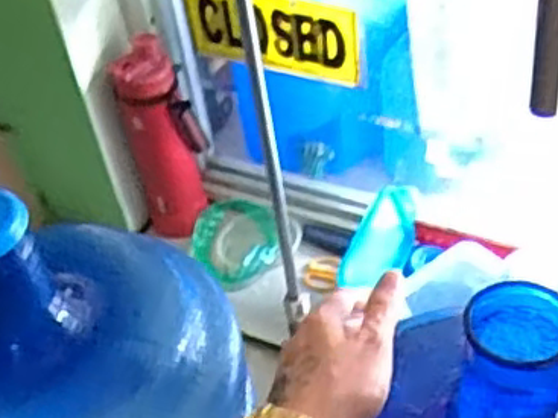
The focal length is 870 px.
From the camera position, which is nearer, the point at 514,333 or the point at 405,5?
the point at 514,333

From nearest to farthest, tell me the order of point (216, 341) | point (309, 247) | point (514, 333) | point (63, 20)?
point (514, 333)
point (216, 341)
point (63, 20)
point (309, 247)

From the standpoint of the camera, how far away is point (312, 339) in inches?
19.48

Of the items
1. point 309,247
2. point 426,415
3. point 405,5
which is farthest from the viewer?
point 309,247

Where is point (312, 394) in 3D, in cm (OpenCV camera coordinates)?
(1.8, 9.8, 45.8)

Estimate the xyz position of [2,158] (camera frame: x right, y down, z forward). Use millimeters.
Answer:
(-386, -69, 1241)

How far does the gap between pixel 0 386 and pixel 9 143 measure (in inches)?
29.03

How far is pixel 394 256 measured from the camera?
3.413ft

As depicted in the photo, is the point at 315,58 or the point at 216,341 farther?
the point at 315,58

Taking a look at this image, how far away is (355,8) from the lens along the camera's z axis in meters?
0.939

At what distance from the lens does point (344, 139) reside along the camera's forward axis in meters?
1.174

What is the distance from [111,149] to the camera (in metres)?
1.108

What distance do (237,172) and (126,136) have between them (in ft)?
0.640

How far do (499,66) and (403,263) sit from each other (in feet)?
0.857

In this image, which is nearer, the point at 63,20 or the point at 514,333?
the point at 514,333

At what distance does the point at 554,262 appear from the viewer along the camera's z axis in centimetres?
91.3

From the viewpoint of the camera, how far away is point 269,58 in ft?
3.451

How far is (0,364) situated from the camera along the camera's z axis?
55.1 cm

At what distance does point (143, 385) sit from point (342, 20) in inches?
21.32

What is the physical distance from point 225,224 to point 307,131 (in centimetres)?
16.6

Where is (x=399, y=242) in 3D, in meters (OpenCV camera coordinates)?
(0.145, 0.040, 1.044)

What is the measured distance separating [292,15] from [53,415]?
588 mm

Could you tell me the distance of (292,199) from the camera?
3.763 ft
